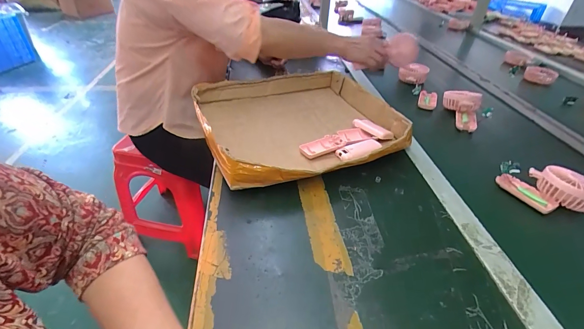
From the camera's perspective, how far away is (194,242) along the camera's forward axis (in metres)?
1.26

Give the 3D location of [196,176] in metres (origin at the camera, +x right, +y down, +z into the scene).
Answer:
(-0.317, 0.040, 0.984)

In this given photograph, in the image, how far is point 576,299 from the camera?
0.49 m

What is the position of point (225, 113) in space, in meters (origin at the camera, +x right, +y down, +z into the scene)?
(-0.162, -0.125, 0.726)

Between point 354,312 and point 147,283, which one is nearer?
point 147,283

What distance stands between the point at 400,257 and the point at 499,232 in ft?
0.97

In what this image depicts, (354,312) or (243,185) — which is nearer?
(354,312)

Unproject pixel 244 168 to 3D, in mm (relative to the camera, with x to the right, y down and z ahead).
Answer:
(-75, 6, 477)

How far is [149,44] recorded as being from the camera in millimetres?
791

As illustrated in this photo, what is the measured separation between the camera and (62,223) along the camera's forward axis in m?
0.27

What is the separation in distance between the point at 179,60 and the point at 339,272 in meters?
0.75

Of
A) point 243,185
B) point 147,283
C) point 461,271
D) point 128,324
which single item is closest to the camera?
point 128,324

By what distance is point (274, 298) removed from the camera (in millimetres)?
374

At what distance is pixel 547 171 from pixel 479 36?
53.54 inches

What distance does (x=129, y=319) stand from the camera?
26.3 centimetres

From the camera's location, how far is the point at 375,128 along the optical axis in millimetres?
663

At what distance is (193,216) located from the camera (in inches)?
46.41

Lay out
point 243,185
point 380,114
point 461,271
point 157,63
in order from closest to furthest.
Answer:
point 461,271
point 243,185
point 380,114
point 157,63

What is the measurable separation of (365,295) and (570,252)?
0.41 meters

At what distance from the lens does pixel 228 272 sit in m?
0.40

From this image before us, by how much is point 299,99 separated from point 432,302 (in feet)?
1.99

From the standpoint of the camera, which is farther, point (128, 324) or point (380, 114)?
point (380, 114)

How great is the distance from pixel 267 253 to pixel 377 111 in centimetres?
45.5
